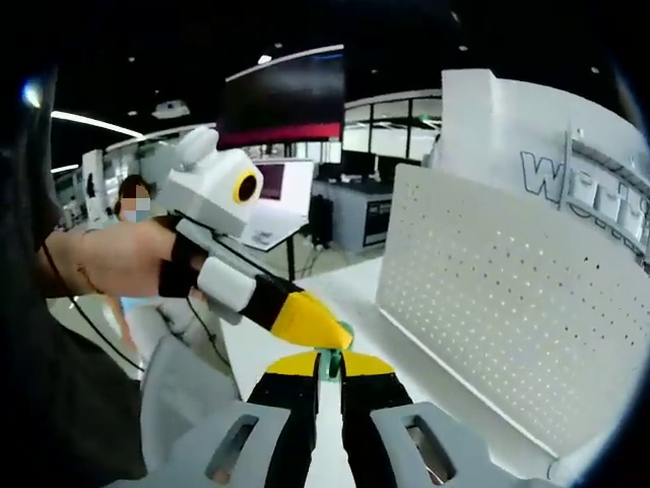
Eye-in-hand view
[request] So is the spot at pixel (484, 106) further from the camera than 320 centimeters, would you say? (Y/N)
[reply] N.
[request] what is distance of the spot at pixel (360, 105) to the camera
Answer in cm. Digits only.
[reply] 402.4
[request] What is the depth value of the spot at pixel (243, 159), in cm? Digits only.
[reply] 14.1
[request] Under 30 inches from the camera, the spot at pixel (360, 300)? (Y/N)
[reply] Y.
